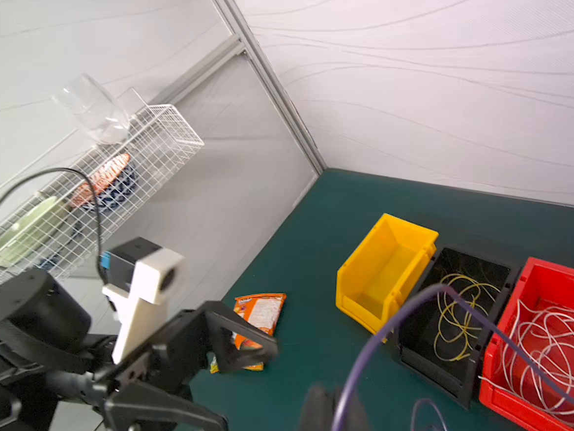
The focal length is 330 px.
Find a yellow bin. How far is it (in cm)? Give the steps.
Pixel: (356, 281)
Opposite edges: (349, 316), (416, 224)
Size in pixels = √((416 - 349)² + (316 - 224)²) = 114 px
Real size ≈ 19.1 cm
Distance from the camera = focal length · real size / size in pixels = 330 · 19.1 / 114 = 55.3 cm
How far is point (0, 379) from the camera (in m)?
0.26
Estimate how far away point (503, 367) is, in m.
0.42
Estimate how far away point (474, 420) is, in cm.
42.6
